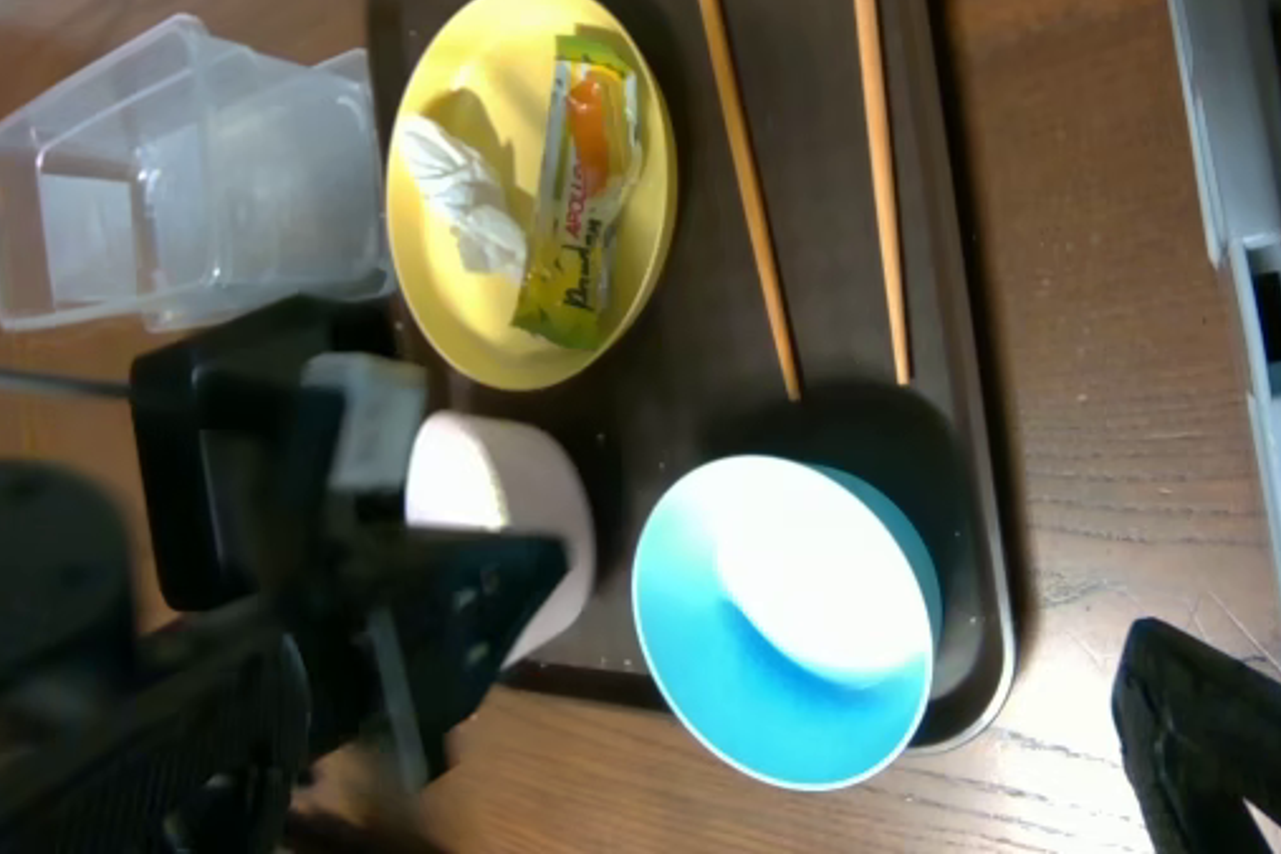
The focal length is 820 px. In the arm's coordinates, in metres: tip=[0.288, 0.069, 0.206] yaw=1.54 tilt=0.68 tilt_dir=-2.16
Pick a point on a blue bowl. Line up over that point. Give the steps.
Blue bowl: pixel (784, 564)
Spot straight below the gripper: (1065, 455)
Error right in the image ~ -0.101 m
Error up in the image ~ -0.054 m
Image right, in the arm's axes = (cos(yaw), sin(yaw)) = (cos(1.54), sin(1.54)) = (0.031, 1.000)
Image up, in the arm's axes = (-sin(yaw), cos(yaw)) = (-1.000, 0.031)
Move = error right * image right + error up * image up = -0.101 * (0.031, 1.000) + (-0.054) * (-1.000, 0.031) = (0.051, -0.103) m
Target = tip + move = (0.288, 0.069) + (0.051, -0.103) = (0.339, -0.034) m
Distance to move = sqrt(0.051**2 + (-0.103)**2) = 0.115 m
Lined up before moving (within 0.02 m)? 0.115 >= 0.02, so no
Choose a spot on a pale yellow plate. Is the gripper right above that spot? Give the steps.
Pale yellow plate: pixel (481, 82)
Spot straight below the gripper: (1065, 455)
Error right in the image ~ -0.270 m
Error up in the image ~ 0.159 m
Image right, in the arm's axes = (cos(yaw), sin(yaw)) = (cos(1.54), sin(1.54)) = (0.031, 1.000)
Image up, in the arm's axes = (-sin(yaw), cos(yaw)) = (-1.000, 0.031)
Move = error right * image right + error up * image up = -0.270 * (0.031, 1.000) + 0.159 * (-1.000, 0.031) = (-0.167, -0.265) m
Target = tip + move = (0.288, 0.069) + (-0.167, -0.265) = (0.121, -0.196) m
Distance to move = sqrt((-0.167)**2 + (-0.265)**2) = 0.313 m
Lined up (within 0.02 m)? 0.313 >= 0.02, so no
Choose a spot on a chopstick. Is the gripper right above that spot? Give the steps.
Chopstick: pixel (739, 137)
Spot straight below the gripper: (1065, 455)
Error right in the image ~ -0.124 m
Error up in the image ~ 0.116 m
Image right, in the arm's axes = (cos(yaw), sin(yaw)) = (cos(1.54), sin(1.54)) = (0.031, 1.000)
Image up, in the arm's axes = (-sin(yaw), cos(yaw)) = (-1.000, 0.031)
Move = error right * image right + error up * image up = -0.124 * (0.031, 1.000) + 0.116 * (-1.000, 0.031) = (-0.120, -0.120) m
Target = tip + move = (0.288, 0.069) + (-0.120, -0.120) = (0.168, -0.051) m
Distance to move = sqrt((-0.120)**2 + (-0.120)**2) = 0.170 m
Lined up (within 0.02 m)? 0.170 >= 0.02, so no
